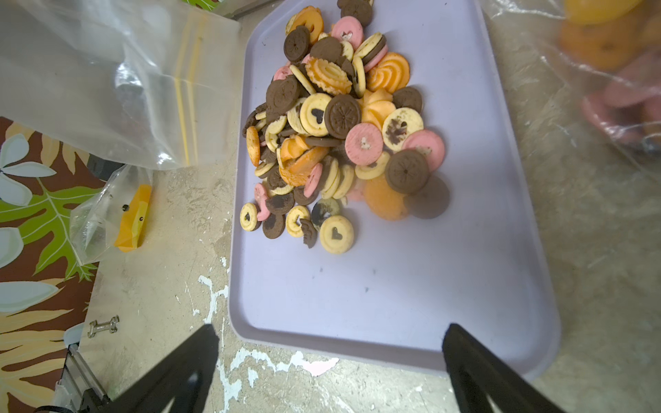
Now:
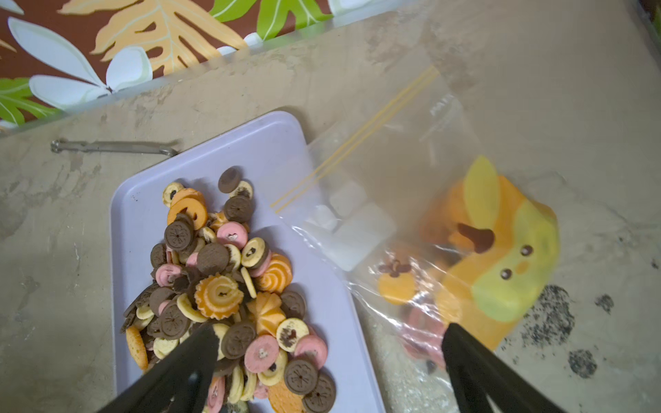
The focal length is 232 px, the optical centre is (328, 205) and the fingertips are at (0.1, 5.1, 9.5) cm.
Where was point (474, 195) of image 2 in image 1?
out of view
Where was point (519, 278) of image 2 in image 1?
out of view
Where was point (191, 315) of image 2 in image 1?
[301, 78]
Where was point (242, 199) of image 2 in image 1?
[361, 2]
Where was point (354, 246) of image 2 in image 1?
out of view
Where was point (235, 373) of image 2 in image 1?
[333, 165]
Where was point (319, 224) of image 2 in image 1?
out of view
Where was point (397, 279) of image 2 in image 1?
out of view
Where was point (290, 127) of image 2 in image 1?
out of view
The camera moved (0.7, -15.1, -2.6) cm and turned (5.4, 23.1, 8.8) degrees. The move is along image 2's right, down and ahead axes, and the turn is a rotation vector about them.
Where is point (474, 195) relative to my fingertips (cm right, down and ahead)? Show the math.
Match in image 1: out of view, so can't triangulate
Depth ≈ 16.9 cm
Right of the camera = (x - centre x) × depth / focal length = (474 - 328) × 16.9 / 232 = 10.6 cm
Down from the camera = (y - centre y) × depth / focal length = (195 - 205) × 16.9 / 232 = -0.7 cm
Offset = (right, down, depth) - fingertips = (10.6, -0.7, 16.9) - (0.1, 5.1, 9.5) = (10.5, -5.8, 7.4) cm
Would the fingertips close on that exact spot? no
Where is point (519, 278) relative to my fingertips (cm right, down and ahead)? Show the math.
Match in image 1: out of view, so can't triangulate
Depth ≈ 15.8 cm
Right of the camera ≈ 13.0 cm
Down from the camera ≈ 4.6 cm
Offset = (right, down, depth) - fingertips = (13.0, 4.6, 15.8) - (0.1, 5.1, 9.5) = (12.9, -0.5, 6.3) cm
Would the fingertips close on that exact spot? no
